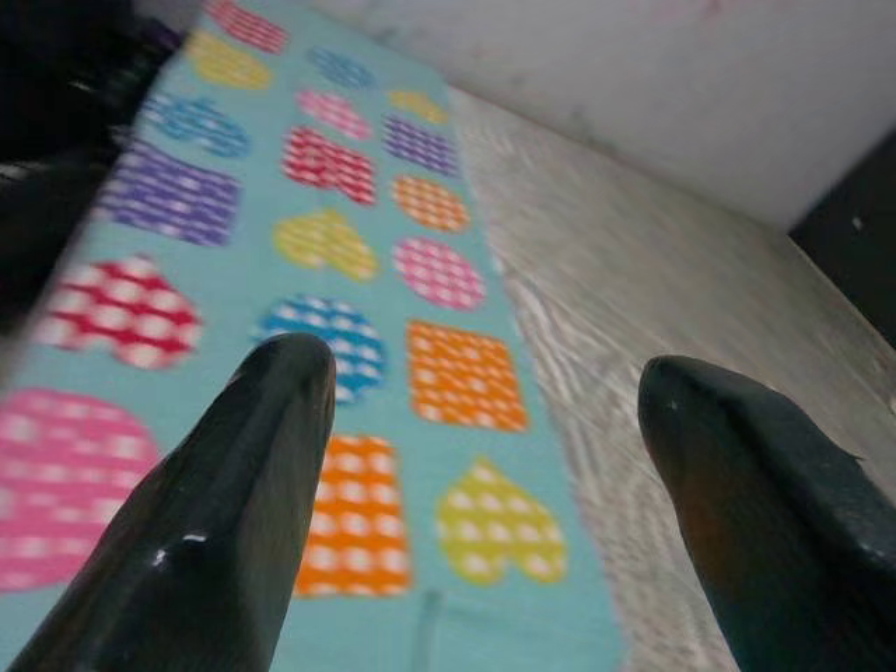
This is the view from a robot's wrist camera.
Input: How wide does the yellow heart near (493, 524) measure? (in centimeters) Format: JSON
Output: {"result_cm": 11}
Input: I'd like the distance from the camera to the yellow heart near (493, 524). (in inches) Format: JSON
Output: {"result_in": 20}
